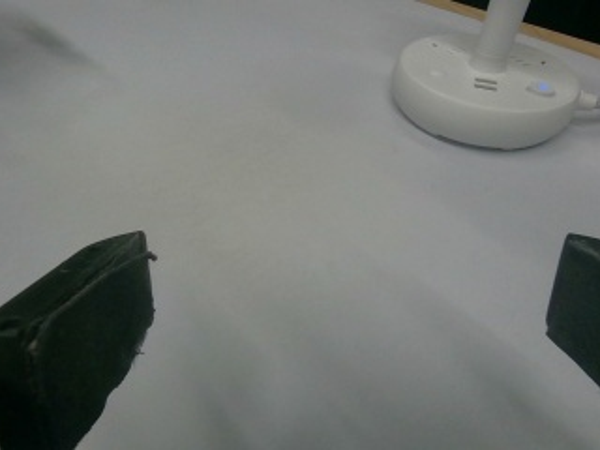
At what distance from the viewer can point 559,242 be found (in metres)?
0.199

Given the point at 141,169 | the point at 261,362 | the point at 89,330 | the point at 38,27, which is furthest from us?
the point at 38,27

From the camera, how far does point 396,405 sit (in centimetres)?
14.3

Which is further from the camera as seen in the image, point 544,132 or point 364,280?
point 544,132

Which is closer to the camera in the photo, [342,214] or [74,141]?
[342,214]

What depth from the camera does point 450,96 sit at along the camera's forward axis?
0.782 feet

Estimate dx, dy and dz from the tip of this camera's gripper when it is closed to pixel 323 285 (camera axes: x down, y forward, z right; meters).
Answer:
(0.018, 0.066, 0.000)

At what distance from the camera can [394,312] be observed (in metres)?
0.169

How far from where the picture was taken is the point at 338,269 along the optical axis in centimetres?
18.5

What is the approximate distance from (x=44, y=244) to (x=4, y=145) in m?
0.095

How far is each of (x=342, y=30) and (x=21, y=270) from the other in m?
0.326

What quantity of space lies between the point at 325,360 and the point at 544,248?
0.124 m

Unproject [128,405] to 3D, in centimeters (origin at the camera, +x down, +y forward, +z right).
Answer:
(6.3, 14.1, -5.9)

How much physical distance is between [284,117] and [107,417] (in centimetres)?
19.9

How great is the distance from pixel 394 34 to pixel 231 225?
276 mm

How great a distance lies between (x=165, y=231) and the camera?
19.8 cm

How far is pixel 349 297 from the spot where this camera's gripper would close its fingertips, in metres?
0.067

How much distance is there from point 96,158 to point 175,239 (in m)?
0.084

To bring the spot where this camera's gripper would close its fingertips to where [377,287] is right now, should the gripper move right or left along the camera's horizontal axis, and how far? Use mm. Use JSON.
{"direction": "right", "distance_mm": 23}

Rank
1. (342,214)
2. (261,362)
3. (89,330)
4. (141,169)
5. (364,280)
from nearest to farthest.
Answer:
(89,330)
(261,362)
(364,280)
(342,214)
(141,169)

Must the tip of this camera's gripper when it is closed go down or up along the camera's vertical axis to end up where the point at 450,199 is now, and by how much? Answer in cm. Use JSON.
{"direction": "up", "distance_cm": 2.2}

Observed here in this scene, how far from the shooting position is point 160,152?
0.241m

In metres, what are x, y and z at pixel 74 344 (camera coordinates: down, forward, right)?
(0.018, 0.063, -0.035)

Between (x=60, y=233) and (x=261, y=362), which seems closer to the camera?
(x=261, y=362)

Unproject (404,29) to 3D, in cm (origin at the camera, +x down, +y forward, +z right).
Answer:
(-18.7, 38.5, 9.9)

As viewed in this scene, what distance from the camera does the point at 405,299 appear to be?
0.571 ft

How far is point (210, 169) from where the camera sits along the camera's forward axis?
0.231 m
